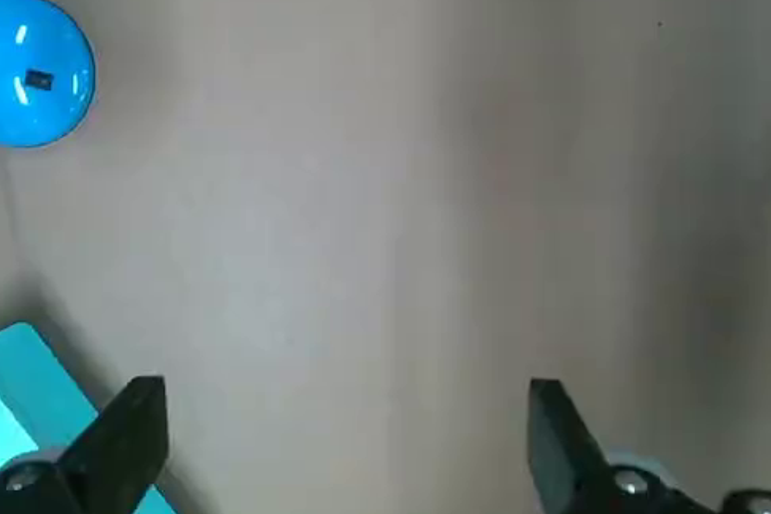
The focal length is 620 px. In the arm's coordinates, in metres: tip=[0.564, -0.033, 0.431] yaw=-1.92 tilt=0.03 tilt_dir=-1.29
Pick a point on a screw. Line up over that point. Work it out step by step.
Screw: pixel (763, 508)
Going straight down, the gripper lands at: (372, 191)
Offset right in the picture: about 0.063 m
Offset up in the picture: about 0.011 m, ignoring height (the point only appears below the landing spot because of the viewpoint)
Picture right, in the arm's axes = (cos(yaw), sin(yaw)) = (cos(-1.92), sin(-1.92)) = (-0.342, -0.940)
Picture up, in the arm's axes = (-sin(yaw), cos(yaw)) = (0.940, -0.342)
Move = offset right * picture right + offset up * picture up = 0.063 * (-0.342, -0.940) + 0.011 * (0.940, -0.342) = (-0.011, -0.063) m
New position = tip + move = (0.564, -0.033) + (-0.011, -0.063) = (0.553, -0.096) m
Length of the move = sqrt((-0.011)^2 + (-0.063)^2) = 0.064 m
Lined up already (within 0.02 m)? 0.064 >= 0.02, so no
